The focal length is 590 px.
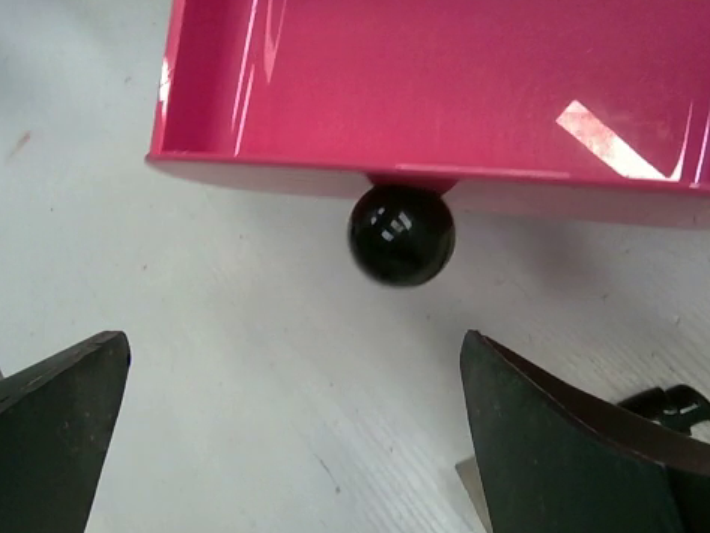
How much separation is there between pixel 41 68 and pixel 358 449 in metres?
0.39

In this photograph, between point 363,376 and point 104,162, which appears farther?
point 104,162

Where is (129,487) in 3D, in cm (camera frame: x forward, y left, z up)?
(33.6, 13.4, -13.1)

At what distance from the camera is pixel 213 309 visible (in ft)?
1.13

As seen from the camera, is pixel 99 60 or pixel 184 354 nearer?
pixel 184 354

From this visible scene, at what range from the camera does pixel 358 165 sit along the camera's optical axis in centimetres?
17.7

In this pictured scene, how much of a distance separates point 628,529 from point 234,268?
0.29m

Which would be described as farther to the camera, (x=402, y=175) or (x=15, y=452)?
(x=402, y=175)

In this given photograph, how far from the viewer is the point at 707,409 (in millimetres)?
233

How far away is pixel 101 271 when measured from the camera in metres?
0.38

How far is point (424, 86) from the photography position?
0.21 metres

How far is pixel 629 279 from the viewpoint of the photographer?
272mm

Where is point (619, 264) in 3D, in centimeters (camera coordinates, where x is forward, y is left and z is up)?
(27.5, -12.0, 0.1)

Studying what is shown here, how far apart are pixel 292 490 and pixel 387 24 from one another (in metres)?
0.23

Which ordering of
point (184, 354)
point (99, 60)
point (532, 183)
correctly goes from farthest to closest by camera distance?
point (99, 60) → point (184, 354) → point (532, 183)

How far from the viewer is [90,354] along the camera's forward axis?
0.405 ft

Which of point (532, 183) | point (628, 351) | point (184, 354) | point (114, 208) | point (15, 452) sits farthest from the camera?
point (114, 208)

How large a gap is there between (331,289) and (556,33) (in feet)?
0.56

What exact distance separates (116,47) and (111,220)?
0.453 ft

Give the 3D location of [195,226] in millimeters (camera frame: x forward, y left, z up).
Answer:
(363, 100, 25)

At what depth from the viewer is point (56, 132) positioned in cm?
43.0

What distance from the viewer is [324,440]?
0.30 meters

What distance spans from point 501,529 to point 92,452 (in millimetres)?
88
